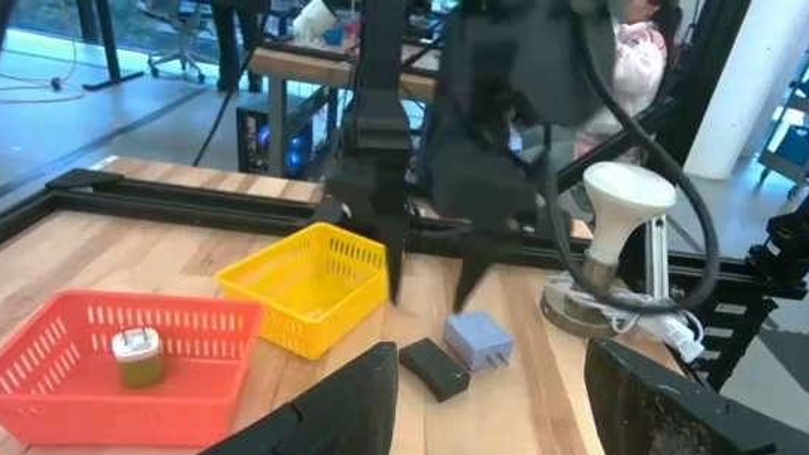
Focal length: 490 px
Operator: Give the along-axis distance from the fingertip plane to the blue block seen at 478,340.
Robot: I'd say 30.8 cm.
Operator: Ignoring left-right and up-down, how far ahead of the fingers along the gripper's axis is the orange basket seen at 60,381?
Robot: Close to 21.1 cm.
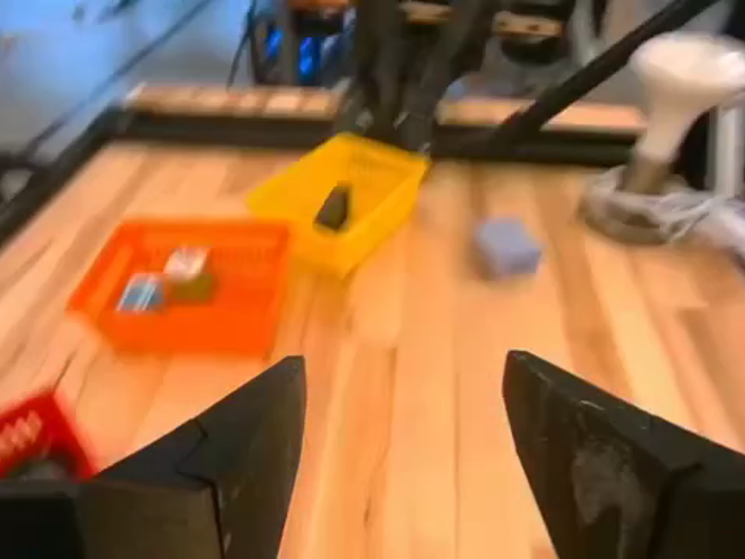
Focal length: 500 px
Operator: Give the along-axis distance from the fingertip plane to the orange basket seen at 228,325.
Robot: I'd say 23.3 cm.
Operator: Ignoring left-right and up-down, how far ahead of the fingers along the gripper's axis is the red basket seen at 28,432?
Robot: Close to 15.8 cm.
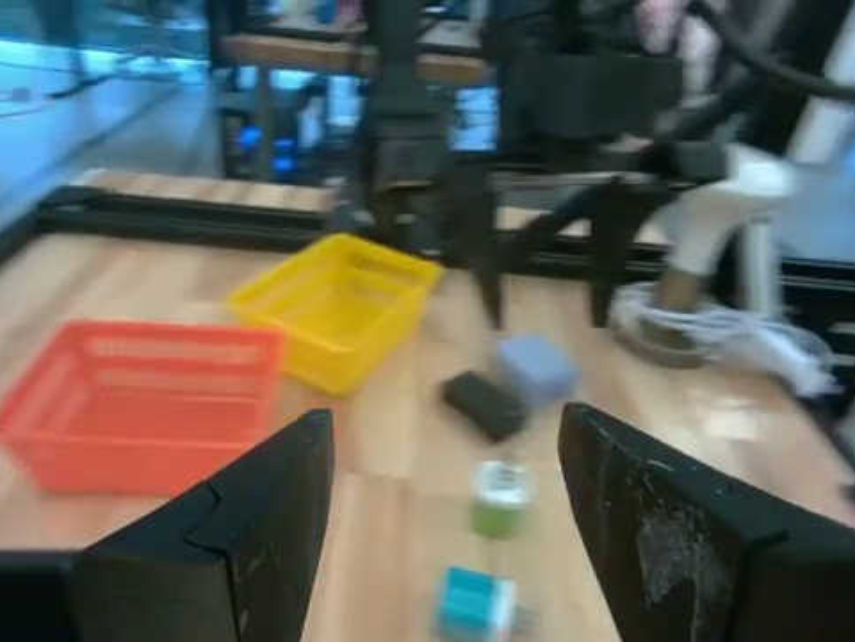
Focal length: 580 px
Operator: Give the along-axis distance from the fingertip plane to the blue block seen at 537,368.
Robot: I'd say 30.9 cm.
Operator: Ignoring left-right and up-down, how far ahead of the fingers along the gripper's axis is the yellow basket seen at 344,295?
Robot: Close to 42.8 cm.
